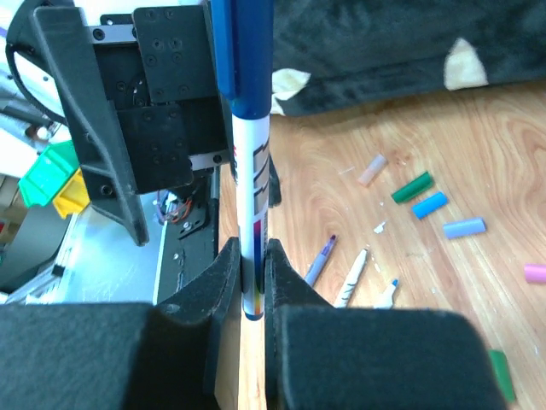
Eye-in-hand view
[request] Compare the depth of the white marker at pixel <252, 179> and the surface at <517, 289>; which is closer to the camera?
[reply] the white marker at pixel <252, 179>
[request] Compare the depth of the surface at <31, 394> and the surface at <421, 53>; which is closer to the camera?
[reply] the surface at <31, 394>
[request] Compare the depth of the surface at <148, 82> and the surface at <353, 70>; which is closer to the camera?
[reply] the surface at <148, 82>
